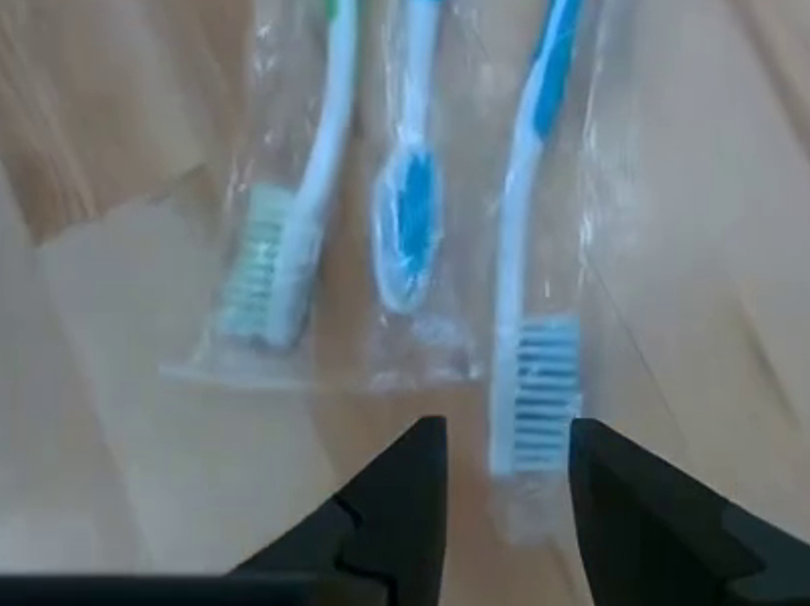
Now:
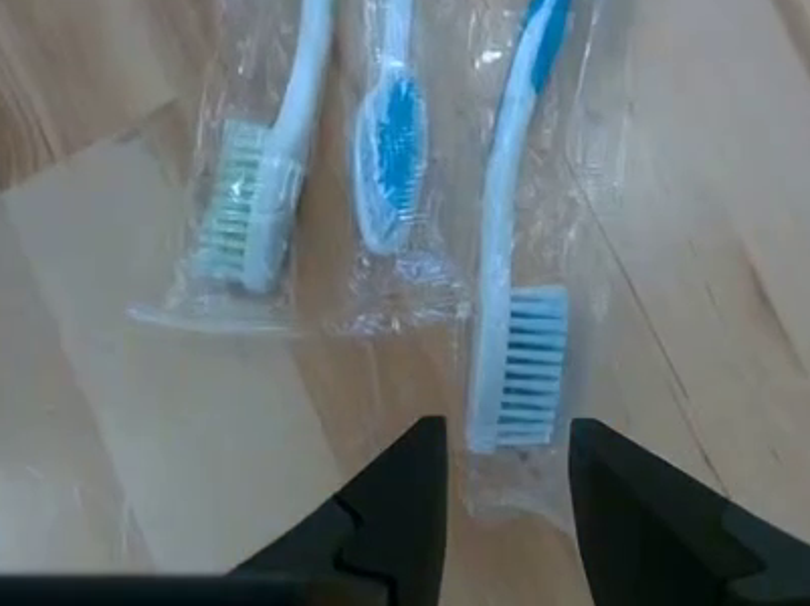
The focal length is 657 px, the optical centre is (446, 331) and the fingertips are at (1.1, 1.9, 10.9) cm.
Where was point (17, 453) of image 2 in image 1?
[41, 499]
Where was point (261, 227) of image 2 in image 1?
[284, 286]
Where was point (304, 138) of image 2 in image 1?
[325, 203]
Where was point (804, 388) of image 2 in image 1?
[802, 447]
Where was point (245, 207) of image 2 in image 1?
[269, 267]
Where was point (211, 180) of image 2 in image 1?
[237, 242]
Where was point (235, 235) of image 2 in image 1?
[259, 294]
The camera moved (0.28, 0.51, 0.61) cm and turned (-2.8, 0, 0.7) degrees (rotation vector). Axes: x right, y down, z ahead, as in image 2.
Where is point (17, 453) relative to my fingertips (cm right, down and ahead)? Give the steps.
Same point in image 1: (41, 499)
Lens distortion: small
With the camera's turn undone = (41, 499) rotated by (2.8, 0, -0.7) degrees = (47, 470)
Parallax in x = 47 - 17 = 30 px
Pixels from centre = 47 - 446 = -399 px
Depth = (focal length * move right - pixels from centre * move ahead) / parallax = (657 * 0.28 - (-399) * 0.61) / 30 = (183.96 - (-243.39)) / 30 = 427.35 / 30 = 14.2 cm
Right of the camera = (x - centre x) * depth / focal length = (17 - 446) * 14.2 / 657 = -9.3 cm
Down from the camera = (y - centre y) * depth / focal length = (453 - 331) * 14.2 / 657 = 2.6 cm
From the fingertips = (right, down, depth) - fingertips = (-9.3, 2.6, 14.2) - (1.1, 1.9, 10.9) = (-10.4, 0.7, 3.3) cm
Would the fingertips close on that exact spot? no
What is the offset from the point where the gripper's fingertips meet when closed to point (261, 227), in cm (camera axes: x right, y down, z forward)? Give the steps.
Same point in image 1: (284, 286)
Lens distortion: small
With the camera's turn undone = (284, 286) rotated by (2.8, 0, -0.7) degrees = (283, 256)
Parallax in y = 256 - 227 = 29 px
Pixels from centre = 256 - 331 = -75 px
Depth = (focal length * move down - pixels from centre * move ahead) / parallax = (657 * 0.51 - (-75) * 0.61) / 29 = (335.07 - (-45.75)) / 29 = 380.82 / 29 = 13.1 cm
Right of the camera = (x - centre x) * depth / focal length = (261 - 446) * 13.1 / 657 = -3.7 cm
Down from the camera = (y - centre y) * depth / focal length = (227 - 331) * 13.1 / 657 = -2.1 cm
From the fingertips = (right, down, depth) - fingertips = (-3.7, -2.1, 13.1) - (1.1, 1.9, 10.9) = (-4.8, -4.0, 2.2) cm
Would the fingertips close on that exact spot? no
